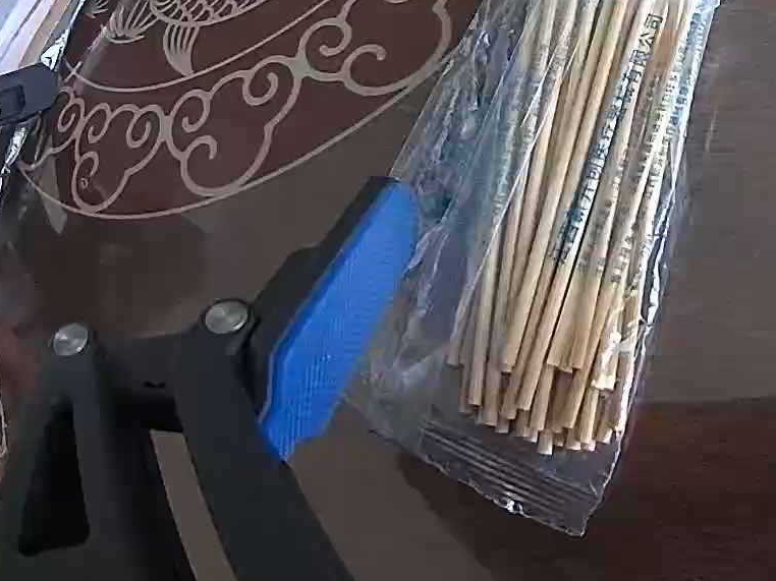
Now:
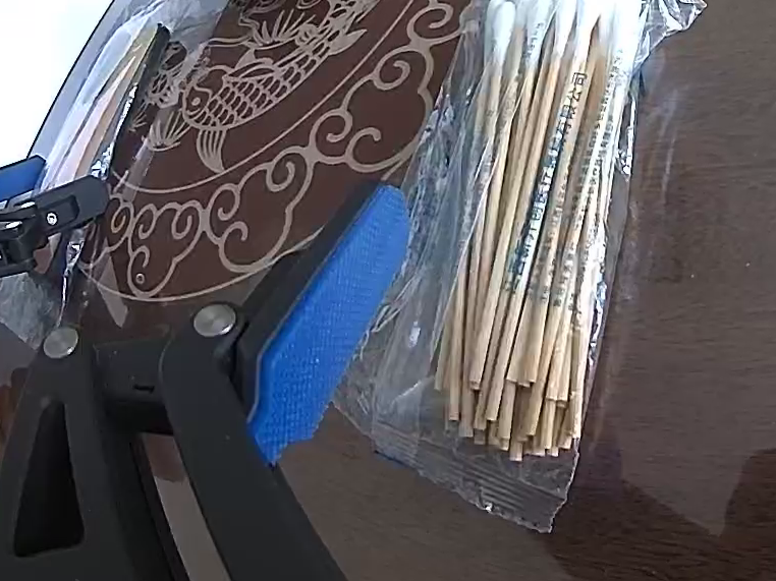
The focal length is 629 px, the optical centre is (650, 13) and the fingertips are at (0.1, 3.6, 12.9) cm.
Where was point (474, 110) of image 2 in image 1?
[522, 42]
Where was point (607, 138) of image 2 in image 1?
[684, 94]
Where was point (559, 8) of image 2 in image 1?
out of view
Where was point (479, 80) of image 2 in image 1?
[530, 8]
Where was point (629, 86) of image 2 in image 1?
[704, 37]
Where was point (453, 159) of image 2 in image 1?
[489, 95]
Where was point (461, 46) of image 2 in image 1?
out of view
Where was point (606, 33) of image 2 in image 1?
out of view
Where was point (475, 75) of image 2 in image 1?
[523, 2]
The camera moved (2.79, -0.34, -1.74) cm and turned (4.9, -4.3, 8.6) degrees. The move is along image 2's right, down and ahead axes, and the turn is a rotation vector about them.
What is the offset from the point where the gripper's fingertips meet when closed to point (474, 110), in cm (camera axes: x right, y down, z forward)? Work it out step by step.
In image 1: (522, 42)
Lens distortion: small
Corrected for the turn = (522, 42) rotated by (-4.9, 4.3, -8.6) degrees = (579, 111)
Parallax in x = 579 - 474 = 105 px
Pixels from centre = 579 - 650 = -71 px
Depth = (focal length * move right - pixels from centre * move ahead) / parallax = (629 * 2.79 - (-71) * (-1.74)) / 105 = (1754.91 - 123.54) / 105 = 1631.37 / 105 = 15.5 cm
Right of the camera: about -4.5 cm
Down from the camera: about 2.5 cm
From the fingertips = (right, down, depth) - fingertips = (-4.5, 2.5, 15.5) - (0.1, 3.6, 12.9) = (-4.6, -1.1, 2.6) cm
Between the fingers? no
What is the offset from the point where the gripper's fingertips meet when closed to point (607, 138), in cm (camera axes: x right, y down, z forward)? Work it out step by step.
In image 1: (684, 94)
Lens distortion: small
Corrected for the turn = (684, 94) rotated by (-4.9, 4.3, -8.6) degrees = (748, 140)
Parallax in x = 748 - 607 = 141 px
Pixels from centre = 748 - 650 = 98 px
Depth = (focal length * move right - pixels from centre * move ahead) / parallax = (629 * 2.79 - 98 * (-1.74)) / 141 = (1754.91 - (-170.52)) / 141 = 1925.43 / 141 = 13.7 cm
Right of the camera = (x - centre x) * depth / focal length = (607 - 650) * 13.7 / 629 = -0.9 cm
Down from the camera = (y - centre y) * depth / focal length = (138 - 13) * 13.7 / 629 = 2.7 cm
From the fingertips = (right, down, depth) - fingertips = (-0.9, 2.7, 13.7) - (0.1, 3.6, 12.9) = (-1.0, -0.9, 0.8) cm
Between the fingers? maybe
